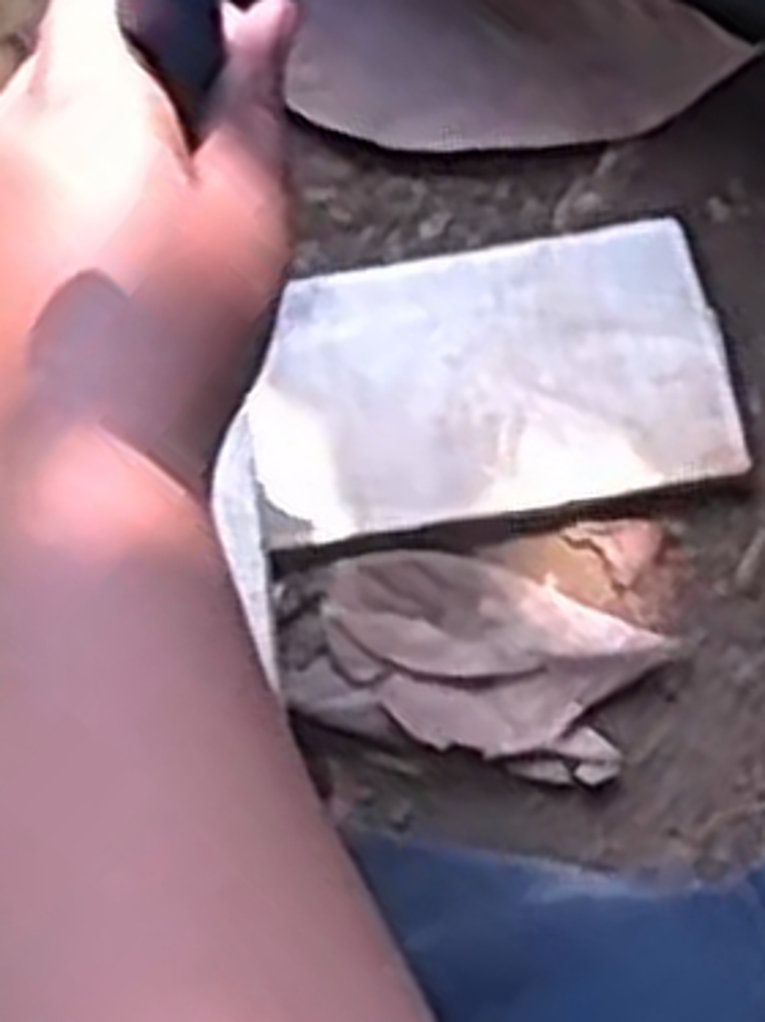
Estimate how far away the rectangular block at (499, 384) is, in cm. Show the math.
Opposite edges: (250, 428), (726, 345)
Actual size ≈ 15.5 cm
Size in pixels = sqrt((726 - 250)^2 + (428 - 345)^2) = 483 px
Focal length ≈ 2150 px
Distance = focal length * actual size / size in pixels = 2150 * 15.5 / 483 = 69.0 cm
